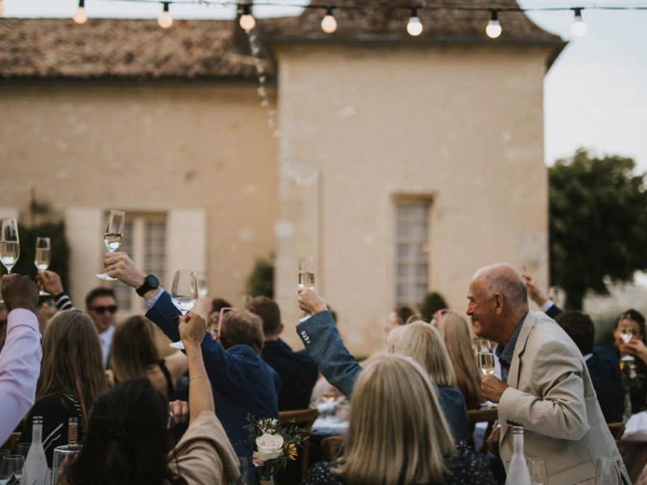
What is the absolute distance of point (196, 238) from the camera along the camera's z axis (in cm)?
1404

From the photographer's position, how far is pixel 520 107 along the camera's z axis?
1264cm

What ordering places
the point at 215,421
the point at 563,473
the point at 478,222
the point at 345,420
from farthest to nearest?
the point at 478,222 > the point at 345,420 > the point at 563,473 > the point at 215,421

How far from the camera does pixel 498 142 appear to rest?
1258cm

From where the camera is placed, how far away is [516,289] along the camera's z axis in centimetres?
372

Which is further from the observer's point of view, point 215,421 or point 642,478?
point 642,478

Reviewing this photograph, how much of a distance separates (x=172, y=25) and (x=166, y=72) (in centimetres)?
199

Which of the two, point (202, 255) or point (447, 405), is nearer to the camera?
point (447, 405)

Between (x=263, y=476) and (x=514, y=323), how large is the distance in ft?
4.47

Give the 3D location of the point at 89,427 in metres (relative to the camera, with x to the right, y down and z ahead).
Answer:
(-0.69, 0.55, 2.30)

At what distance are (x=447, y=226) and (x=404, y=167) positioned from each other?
3.84ft

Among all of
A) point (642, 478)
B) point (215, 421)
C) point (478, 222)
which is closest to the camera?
point (215, 421)

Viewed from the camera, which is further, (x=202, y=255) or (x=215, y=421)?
(x=202, y=255)

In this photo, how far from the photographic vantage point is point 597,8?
6.64 meters

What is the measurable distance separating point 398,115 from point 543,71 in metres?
2.45

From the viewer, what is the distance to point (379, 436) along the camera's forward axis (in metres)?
2.29

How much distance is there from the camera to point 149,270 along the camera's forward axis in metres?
14.2

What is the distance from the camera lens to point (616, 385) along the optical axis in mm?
5310

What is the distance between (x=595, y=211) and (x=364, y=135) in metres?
16.8

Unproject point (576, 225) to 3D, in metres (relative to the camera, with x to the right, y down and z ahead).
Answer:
(8.59, -0.58, 26.58)

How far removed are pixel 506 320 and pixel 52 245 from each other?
37.3 ft

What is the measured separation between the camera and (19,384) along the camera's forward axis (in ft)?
8.15

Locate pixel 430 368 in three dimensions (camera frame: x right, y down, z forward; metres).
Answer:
(0.49, 0.58, 3.60)
